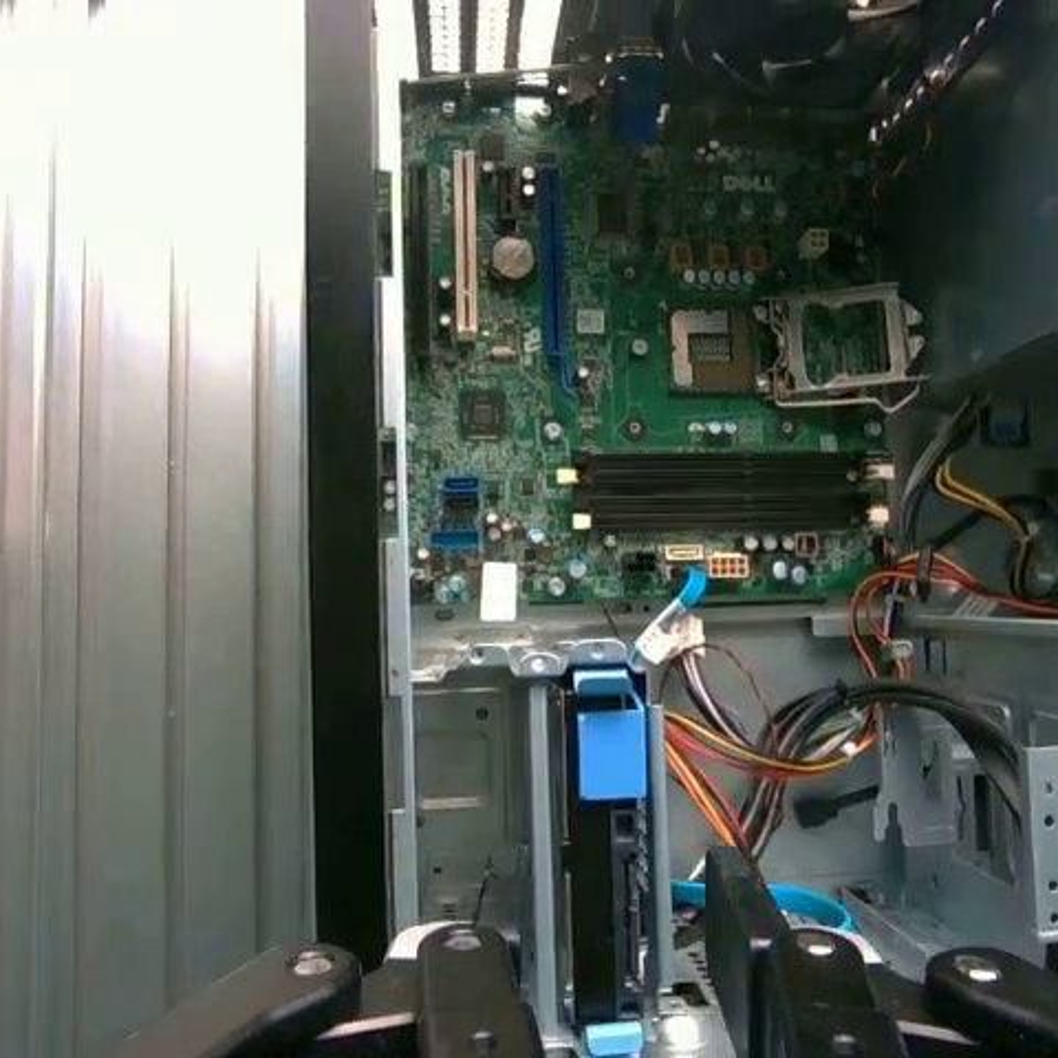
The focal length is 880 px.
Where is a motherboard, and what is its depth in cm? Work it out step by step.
Pixel: (660, 347)
Opposite edges: (659, 140), (662, 596)
Span in the image = √((662 - 659)² + (596 - 140)²) = 456 px
Real span ≈ 22.1 cm
Depth = focal length × real span / span in the image = 880 × 22.1 / 456 = 42.6 cm
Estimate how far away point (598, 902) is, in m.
0.262
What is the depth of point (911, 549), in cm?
41.2
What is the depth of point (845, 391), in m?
0.413
